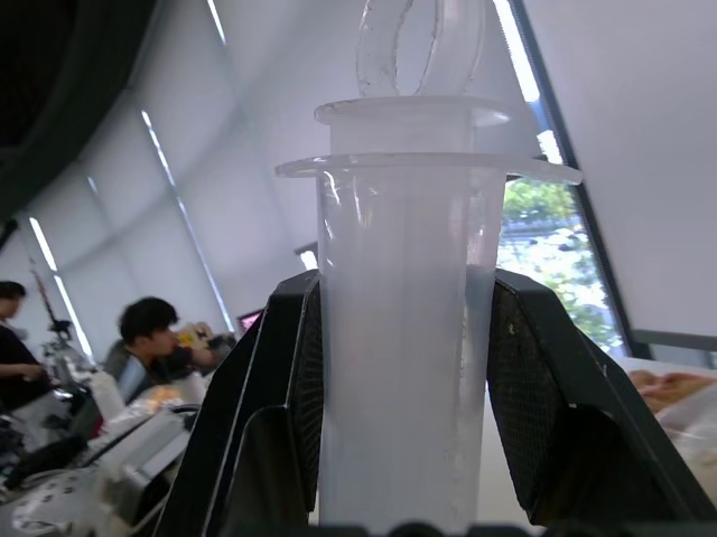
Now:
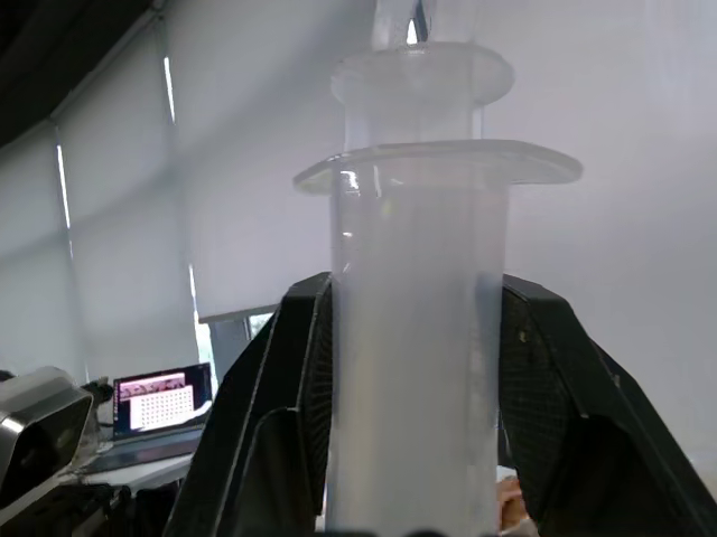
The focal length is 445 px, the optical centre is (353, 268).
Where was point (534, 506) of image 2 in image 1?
on the gripper
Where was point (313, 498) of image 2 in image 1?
on the gripper
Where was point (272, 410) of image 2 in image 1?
on the gripper
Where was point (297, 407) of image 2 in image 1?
on the gripper
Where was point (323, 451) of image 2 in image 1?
on the gripper
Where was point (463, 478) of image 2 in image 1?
moved
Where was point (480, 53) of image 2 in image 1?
moved
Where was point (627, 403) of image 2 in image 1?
on the gripper
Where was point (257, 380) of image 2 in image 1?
on the gripper
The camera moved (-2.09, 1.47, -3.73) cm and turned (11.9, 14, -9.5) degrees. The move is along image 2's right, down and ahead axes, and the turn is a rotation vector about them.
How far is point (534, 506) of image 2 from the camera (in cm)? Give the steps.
Same point in image 1: it moves with the camera, so can't triangulate
Estimated depth ≈ 7.1 cm
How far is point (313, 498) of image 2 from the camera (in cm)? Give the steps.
Same point in image 1: it moves with the camera, so can't triangulate
Estimated depth ≈ 6.8 cm
